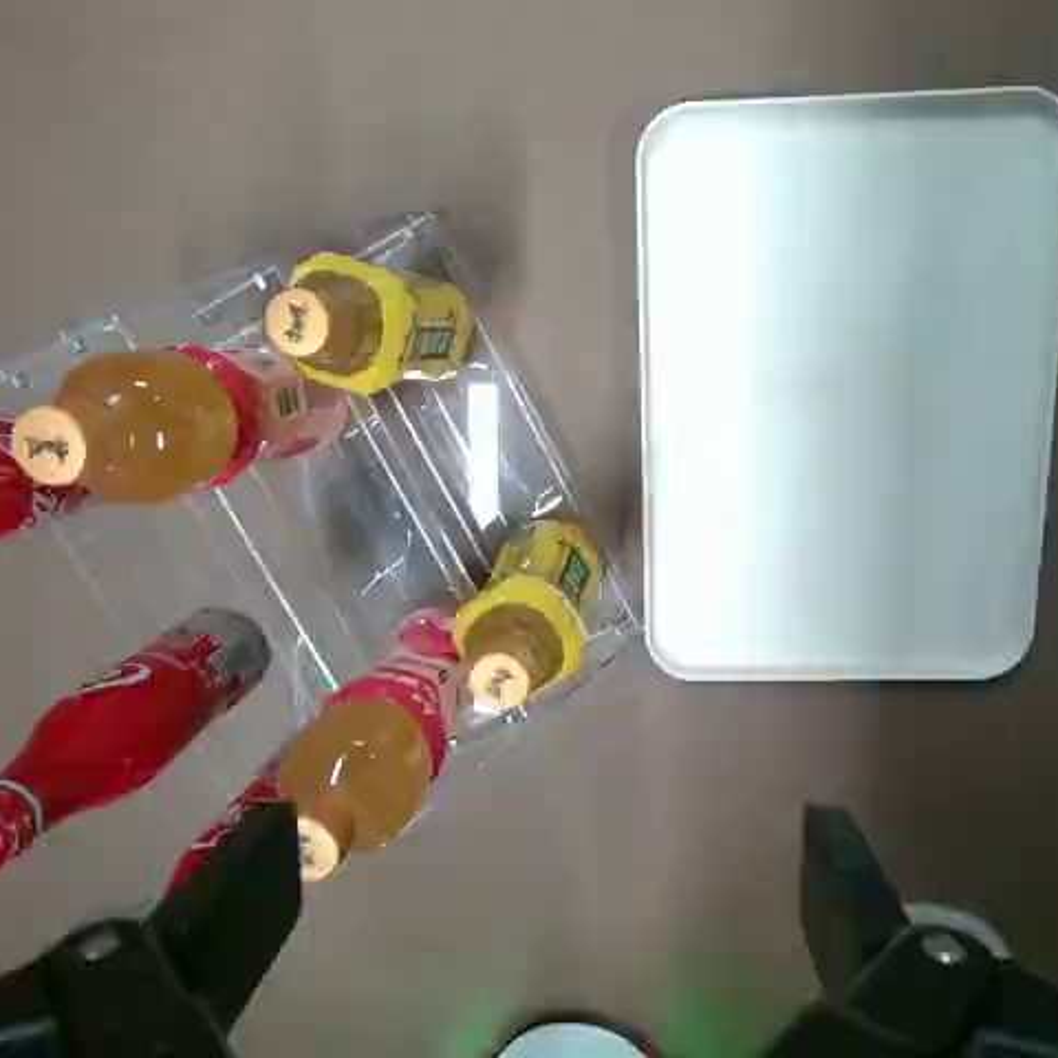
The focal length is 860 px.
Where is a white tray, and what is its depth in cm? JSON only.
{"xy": [854, 254], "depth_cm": 54.0}
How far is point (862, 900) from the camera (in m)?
0.11
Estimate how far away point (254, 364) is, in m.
0.41
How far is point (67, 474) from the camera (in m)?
0.30
